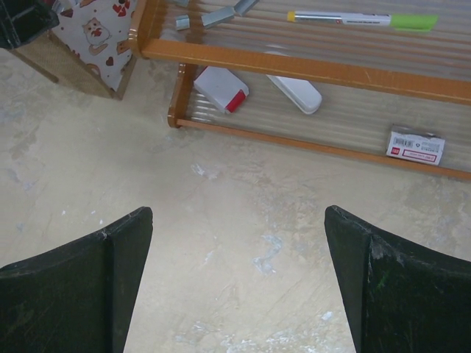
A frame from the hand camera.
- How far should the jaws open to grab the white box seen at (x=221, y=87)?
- 5.4 centimeters
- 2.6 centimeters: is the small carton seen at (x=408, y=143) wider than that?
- yes
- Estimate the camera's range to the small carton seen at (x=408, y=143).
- 39.3 centimeters
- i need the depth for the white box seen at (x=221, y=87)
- 44.1 centimeters
